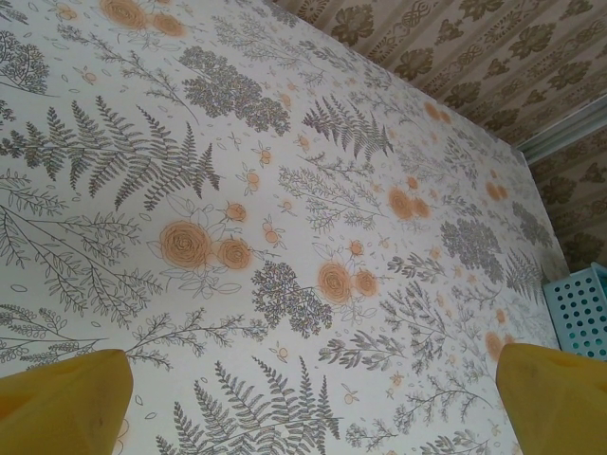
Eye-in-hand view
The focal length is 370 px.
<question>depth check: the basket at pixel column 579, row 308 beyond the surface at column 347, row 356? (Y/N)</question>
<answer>Y</answer>
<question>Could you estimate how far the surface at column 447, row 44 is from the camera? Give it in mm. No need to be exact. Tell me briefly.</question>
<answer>It's 611 mm away.</answer>
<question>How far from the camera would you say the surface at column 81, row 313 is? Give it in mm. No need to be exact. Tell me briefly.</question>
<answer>It's roughly 230 mm from the lens.</answer>
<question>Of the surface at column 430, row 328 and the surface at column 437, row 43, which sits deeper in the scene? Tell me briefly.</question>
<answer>Looks like the surface at column 437, row 43.</answer>
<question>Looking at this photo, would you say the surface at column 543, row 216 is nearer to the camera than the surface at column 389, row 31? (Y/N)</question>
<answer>N</answer>
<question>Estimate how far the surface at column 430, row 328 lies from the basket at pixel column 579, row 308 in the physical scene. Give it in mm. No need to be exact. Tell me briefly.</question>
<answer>That's roughly 312 mm.</answer>
